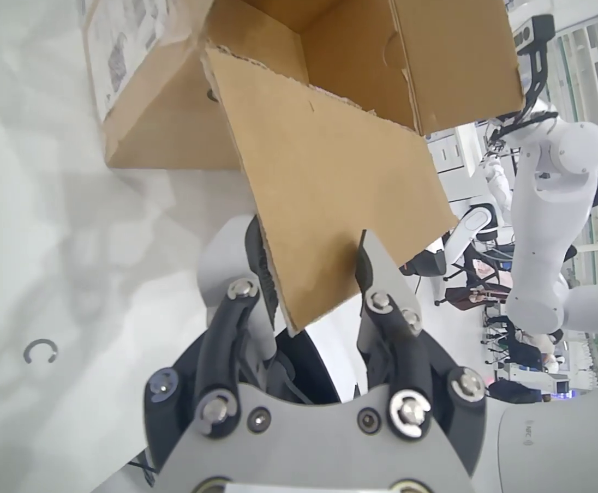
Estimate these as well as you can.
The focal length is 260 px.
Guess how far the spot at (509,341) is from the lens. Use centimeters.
362 cm from the camera.
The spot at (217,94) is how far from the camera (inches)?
I'd estimate 4 in.
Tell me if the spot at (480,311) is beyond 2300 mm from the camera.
yes
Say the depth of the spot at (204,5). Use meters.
That's 0.10 m.
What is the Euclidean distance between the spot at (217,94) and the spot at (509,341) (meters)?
My estimate is 4.96 m.
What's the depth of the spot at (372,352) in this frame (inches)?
Approximately 3 in.
